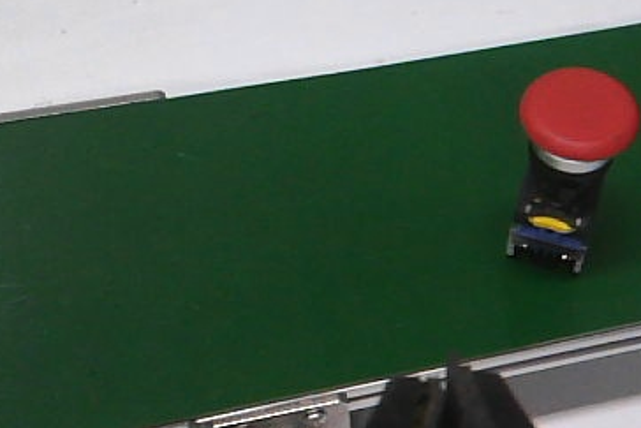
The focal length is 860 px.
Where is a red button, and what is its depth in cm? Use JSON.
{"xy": [582, 115], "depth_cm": 26.2}
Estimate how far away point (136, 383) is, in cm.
30.2
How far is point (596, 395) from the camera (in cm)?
38.1
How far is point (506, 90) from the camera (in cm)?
38.2
